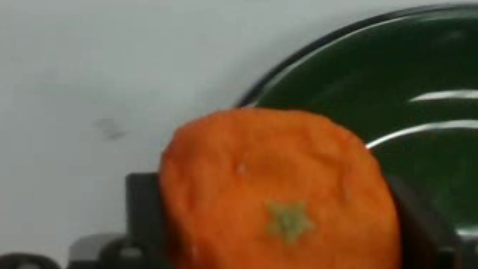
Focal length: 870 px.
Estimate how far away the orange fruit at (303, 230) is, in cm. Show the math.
Real span ≈ 3.9 cm
Endpoints: (172, 230), (399, 230)
Span in the image = 399 - 172 = 227 px
Depth = focal length × real span / span in the image = 870 × 3.9 / 227 = 14.9 cm
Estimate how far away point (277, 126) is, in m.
0.171
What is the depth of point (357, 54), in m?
0.316
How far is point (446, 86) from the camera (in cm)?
32.6
